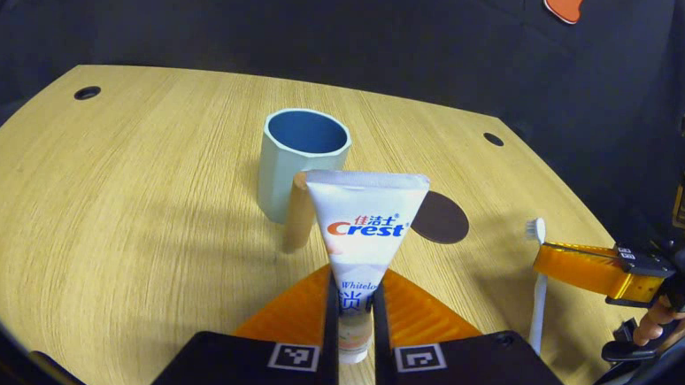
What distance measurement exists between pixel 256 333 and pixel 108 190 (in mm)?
288

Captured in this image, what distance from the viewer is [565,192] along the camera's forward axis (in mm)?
513

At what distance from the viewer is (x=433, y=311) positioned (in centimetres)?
11.0

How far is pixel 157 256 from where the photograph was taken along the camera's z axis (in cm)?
22.4

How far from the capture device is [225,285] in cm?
22.8

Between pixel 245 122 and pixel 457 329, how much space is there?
41.6 cm

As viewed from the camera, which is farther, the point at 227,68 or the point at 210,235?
the point at 227,68

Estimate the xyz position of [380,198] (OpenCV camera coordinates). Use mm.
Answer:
(14, 3, 102)

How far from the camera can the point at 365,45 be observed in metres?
0.490

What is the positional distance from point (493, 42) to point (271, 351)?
0.693m

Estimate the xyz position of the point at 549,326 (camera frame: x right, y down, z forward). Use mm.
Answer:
(251, 206, 247)

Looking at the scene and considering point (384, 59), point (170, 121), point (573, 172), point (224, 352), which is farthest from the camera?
point (573, 172)

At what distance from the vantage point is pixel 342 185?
101 millimetres

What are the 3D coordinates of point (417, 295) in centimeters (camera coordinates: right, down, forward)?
(3.5, 5.7, 12.5)

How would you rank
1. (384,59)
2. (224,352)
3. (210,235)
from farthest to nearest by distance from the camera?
1. (384,59)
2. (210,235)
3. (224,352)

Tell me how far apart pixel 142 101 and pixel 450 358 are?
20.87 inches

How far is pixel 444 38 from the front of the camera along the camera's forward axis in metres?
0.480

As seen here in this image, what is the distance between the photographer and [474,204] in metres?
0.403

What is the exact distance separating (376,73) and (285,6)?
0.248 m

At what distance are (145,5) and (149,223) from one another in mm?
476

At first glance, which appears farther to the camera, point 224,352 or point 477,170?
point 477,170

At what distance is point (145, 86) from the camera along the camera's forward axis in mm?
399

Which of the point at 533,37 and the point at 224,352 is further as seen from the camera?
the point at 533,37
